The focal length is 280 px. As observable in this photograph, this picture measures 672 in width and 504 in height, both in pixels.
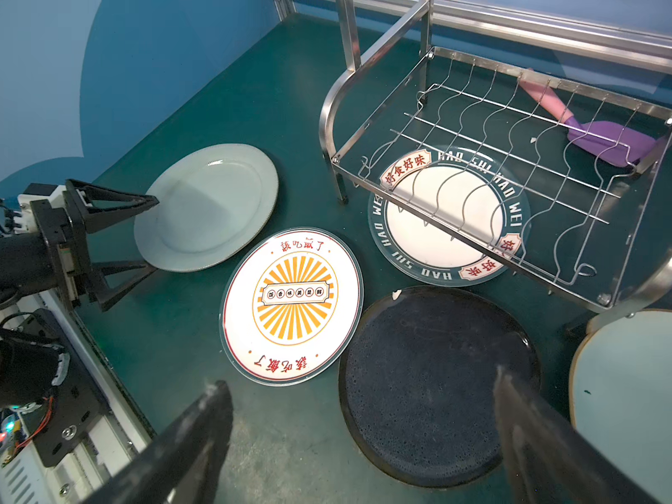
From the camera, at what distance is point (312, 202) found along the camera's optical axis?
16.98 inches

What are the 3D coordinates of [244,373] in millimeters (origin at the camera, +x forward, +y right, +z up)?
(330, -98, -123)

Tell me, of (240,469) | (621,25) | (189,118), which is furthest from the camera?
(189,118)

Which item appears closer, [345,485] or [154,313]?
[345,485]

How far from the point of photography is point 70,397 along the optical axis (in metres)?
0.37

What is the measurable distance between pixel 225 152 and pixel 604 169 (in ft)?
1.85

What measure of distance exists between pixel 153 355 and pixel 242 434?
156 mm

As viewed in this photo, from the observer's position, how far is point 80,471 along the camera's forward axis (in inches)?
13.44

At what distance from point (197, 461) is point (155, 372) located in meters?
0.35

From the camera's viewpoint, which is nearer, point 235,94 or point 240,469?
point 240,469

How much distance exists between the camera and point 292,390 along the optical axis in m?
0.33

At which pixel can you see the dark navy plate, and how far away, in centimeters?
(425, 383), 29.7 centimeters

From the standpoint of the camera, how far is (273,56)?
619 mm

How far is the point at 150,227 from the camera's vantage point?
0.46 metres

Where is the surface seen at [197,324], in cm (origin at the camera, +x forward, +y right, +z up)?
(38.9, -17.7, -8.5)

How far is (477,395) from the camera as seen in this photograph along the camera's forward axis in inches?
10.98

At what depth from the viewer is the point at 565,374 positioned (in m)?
0.27

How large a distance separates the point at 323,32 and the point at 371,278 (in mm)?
568
